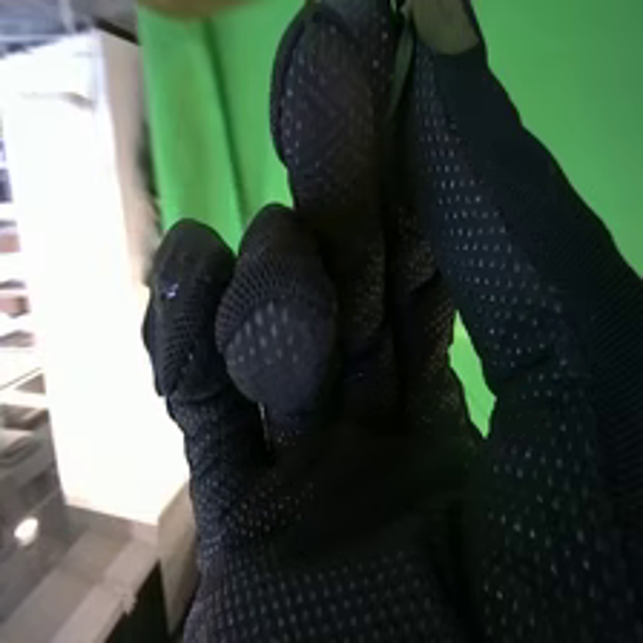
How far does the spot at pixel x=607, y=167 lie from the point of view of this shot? About 0.60 metres
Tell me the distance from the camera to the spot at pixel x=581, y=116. About 0.61 metres
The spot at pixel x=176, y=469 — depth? About 3.27 metres
